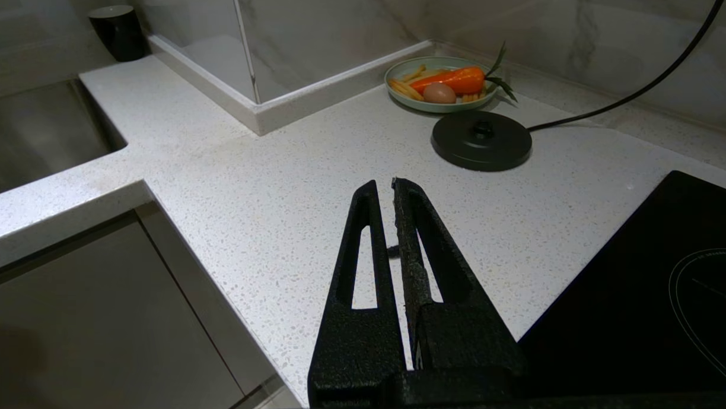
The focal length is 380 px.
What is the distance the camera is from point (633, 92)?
537mm

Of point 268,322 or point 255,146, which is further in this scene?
point 255,146

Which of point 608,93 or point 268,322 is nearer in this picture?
point 268,322

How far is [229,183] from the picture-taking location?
52.4cm

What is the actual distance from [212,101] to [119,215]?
262 mm

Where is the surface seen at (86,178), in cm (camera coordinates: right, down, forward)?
(-39.3, -3.7, 54.0)

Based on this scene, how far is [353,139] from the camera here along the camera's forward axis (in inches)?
23.41

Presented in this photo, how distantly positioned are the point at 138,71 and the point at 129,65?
0.177ft

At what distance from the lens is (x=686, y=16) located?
0.48m

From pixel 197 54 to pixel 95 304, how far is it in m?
0.45

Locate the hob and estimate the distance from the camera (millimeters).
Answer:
(650,295), 373 millimeters

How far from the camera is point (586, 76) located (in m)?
0.60

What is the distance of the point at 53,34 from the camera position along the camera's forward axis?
2.771 ft

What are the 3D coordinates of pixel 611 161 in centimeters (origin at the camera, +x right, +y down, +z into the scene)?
(34.5, -6.0, 52.9)

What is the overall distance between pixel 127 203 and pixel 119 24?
48.8 centimetres

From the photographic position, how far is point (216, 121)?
0.64 m

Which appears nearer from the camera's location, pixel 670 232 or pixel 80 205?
pixel 670 232

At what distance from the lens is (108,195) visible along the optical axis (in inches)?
20.34
